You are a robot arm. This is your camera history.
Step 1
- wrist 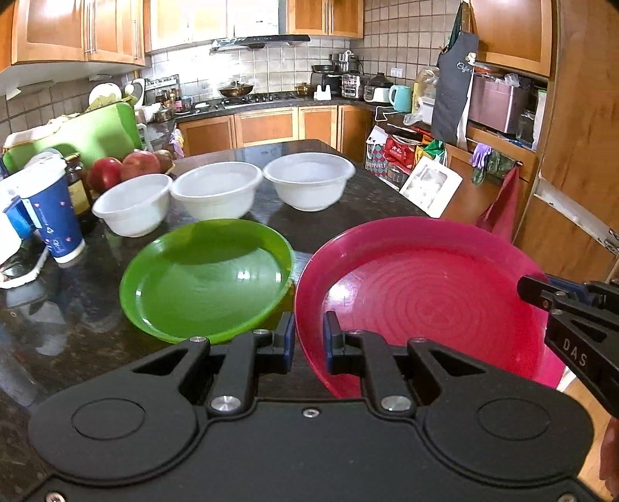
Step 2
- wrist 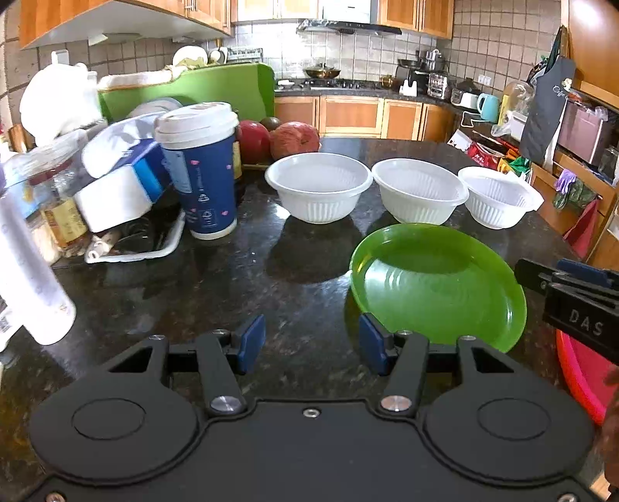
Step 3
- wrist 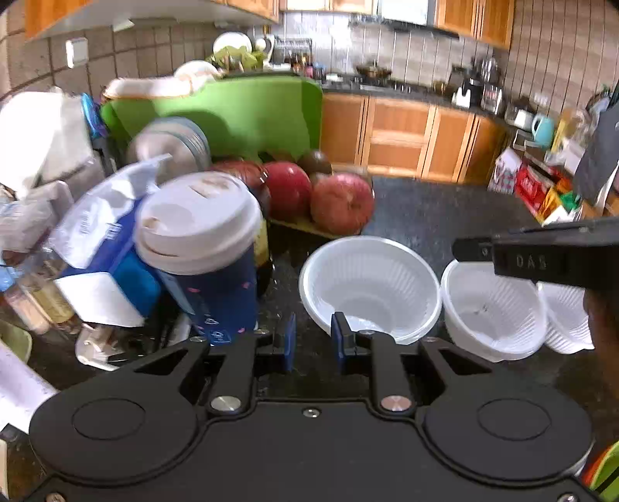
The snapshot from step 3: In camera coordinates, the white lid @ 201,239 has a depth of 160 mm.
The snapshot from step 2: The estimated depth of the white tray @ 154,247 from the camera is 304 mm.
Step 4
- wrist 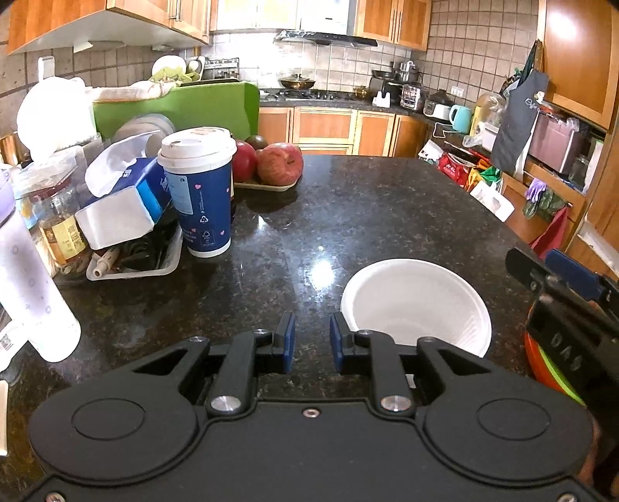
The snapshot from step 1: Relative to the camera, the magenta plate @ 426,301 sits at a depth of 190 mm.
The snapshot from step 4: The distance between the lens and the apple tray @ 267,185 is 509 mm.
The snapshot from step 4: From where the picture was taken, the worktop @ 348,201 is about 511 mm away.
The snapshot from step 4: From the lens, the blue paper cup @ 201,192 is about 295 mm away.
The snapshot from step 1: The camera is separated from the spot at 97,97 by 1275 mm.
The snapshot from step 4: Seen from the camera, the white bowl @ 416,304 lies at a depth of 280 mm.
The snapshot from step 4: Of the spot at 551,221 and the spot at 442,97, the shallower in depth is the spot at 551,221.
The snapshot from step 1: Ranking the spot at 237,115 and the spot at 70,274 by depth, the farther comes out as the spot at 237,115.
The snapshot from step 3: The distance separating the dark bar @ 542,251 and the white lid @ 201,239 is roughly 184 mm.
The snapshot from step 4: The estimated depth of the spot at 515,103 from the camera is 1216 mm.
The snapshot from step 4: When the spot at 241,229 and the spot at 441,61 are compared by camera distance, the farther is the spot at 441,61.
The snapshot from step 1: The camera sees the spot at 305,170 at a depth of 461 mm.
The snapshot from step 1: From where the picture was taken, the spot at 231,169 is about 424 mm away.
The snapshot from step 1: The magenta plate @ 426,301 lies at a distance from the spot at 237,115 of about 2640 mm.
